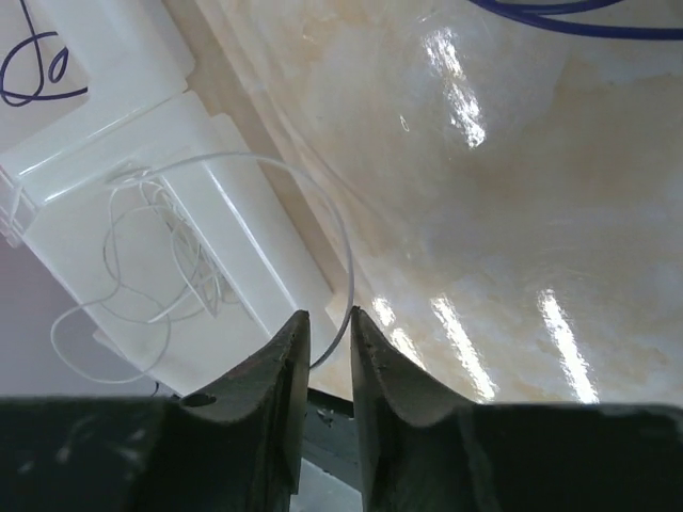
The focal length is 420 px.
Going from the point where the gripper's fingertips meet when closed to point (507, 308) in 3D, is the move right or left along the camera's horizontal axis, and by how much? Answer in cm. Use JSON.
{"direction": "right", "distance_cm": 6.0}

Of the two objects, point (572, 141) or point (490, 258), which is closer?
point (572, 141)

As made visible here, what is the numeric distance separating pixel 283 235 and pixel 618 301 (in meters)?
0.12

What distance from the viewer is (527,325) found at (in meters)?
0.14

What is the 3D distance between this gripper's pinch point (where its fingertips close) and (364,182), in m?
0.05

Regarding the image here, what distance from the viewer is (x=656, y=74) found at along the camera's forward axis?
0.264 feet

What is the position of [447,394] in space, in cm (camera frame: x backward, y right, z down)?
(-7.8, 2.0, 2.5)

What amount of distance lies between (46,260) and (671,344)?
0.31 meters

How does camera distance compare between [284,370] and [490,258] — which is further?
[490,258]

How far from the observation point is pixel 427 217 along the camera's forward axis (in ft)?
0.46

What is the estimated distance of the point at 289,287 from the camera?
168 millimetres

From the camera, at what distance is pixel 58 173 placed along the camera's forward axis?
0.472ft

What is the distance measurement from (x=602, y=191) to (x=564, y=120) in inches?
0.79

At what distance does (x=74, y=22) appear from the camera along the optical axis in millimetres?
130

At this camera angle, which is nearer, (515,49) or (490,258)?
(515,49)

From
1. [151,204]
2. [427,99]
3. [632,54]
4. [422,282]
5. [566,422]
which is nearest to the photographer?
[566,422]

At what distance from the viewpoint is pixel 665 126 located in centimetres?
8.4

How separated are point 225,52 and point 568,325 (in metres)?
0.15

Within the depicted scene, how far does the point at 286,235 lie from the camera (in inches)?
6.68

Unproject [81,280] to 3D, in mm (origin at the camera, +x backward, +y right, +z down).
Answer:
(-266, -167, 13)

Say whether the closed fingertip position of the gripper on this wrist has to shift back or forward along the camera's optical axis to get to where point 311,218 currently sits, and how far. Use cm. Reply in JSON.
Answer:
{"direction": "forward", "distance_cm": 3.8}

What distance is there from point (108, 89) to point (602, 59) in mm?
142

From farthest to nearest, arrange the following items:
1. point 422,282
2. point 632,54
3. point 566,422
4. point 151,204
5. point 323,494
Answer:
1. point 323,494
2. point 151,204
3. point 422,282
4. point 632,54
5. point 566,422

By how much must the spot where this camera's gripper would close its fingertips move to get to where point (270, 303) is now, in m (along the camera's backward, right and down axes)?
(-0.022, -0.025, -0.002)

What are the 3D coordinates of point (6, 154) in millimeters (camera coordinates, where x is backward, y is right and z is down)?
(-142, -115, -36)

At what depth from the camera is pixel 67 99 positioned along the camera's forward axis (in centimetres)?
26.4
